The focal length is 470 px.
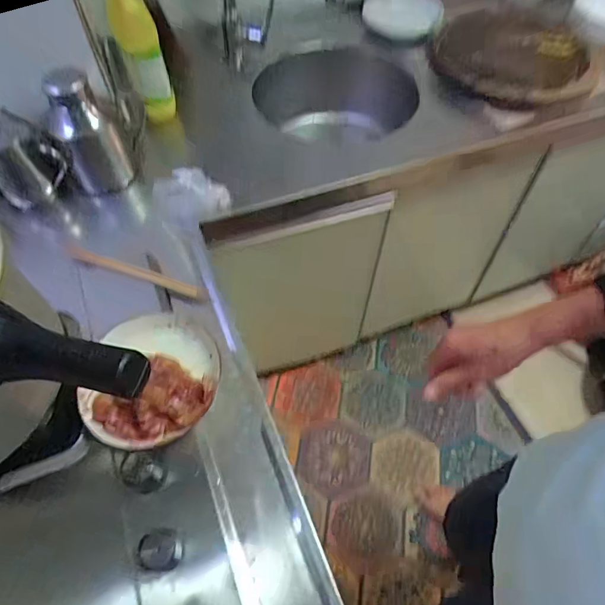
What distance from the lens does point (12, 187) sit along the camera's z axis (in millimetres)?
775

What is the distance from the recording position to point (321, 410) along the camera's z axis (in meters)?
1.45

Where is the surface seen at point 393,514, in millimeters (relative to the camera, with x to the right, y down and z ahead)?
(254, 592, 1303)

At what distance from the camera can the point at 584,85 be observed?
3.237 ft

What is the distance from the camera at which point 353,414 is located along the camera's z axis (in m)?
1.47

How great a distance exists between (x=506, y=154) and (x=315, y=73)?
1.525 ft

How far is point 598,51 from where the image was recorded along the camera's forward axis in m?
1.02

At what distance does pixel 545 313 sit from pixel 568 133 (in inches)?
28.48

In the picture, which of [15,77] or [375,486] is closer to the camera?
[15,77]

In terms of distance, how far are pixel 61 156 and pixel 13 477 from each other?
0.49m

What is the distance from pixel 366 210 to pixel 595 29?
0.68m

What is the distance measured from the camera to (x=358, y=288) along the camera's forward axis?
1.36 meters

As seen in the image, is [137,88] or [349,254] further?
[349,254]

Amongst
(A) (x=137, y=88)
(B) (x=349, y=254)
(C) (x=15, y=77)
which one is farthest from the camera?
(B) (x=349, y=254)

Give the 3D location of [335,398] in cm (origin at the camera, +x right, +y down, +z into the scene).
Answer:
(10.4, 30.5, 147.4)

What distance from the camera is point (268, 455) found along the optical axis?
22.70 inches

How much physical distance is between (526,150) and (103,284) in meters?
0.90

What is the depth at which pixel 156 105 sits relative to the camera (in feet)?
3.00

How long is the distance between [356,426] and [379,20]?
1153mm

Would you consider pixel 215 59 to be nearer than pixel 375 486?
Yes

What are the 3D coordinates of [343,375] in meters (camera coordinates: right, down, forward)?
(0.132, 0.233, 1.495)

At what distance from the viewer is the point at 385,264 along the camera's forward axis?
1294 millimetres

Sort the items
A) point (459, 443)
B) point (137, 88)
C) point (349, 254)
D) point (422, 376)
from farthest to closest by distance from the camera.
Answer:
point (422, 376) > point (459, 443) > point (349, 254) > point (137, 88)
